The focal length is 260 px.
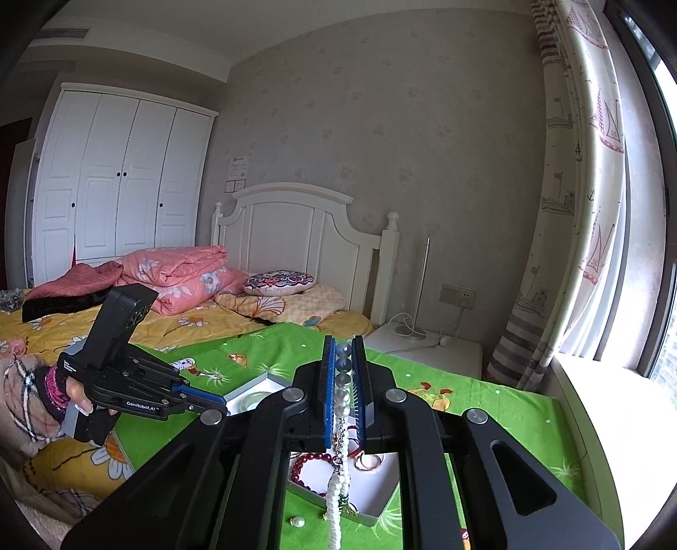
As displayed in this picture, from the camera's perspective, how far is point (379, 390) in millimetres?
83

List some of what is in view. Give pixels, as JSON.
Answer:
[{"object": "pearl necklace", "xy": [341, 406]}]

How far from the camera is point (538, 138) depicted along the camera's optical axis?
87.3 centimetres

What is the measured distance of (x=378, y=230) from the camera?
4.414 feet

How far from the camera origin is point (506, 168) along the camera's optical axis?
99.3 centimetres

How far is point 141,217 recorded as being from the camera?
5.635 ft

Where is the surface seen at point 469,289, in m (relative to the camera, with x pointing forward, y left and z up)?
(1.149, -0.620, -0.046)

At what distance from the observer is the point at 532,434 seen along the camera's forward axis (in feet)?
1.066

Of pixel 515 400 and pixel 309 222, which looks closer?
pixel 515 400

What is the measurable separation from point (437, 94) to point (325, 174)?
0.829m

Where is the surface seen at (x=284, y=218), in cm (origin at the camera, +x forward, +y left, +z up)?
(160.2, 35.1, 38.7)

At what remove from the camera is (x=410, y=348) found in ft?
3.406

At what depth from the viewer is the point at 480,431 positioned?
2.21 inches

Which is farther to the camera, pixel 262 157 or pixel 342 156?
pixel 262 157

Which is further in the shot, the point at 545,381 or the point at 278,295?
the point at 278,295

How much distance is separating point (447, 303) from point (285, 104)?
1752 mm

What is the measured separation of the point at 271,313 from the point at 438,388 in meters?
0.815

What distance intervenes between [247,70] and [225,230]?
5.366 ft
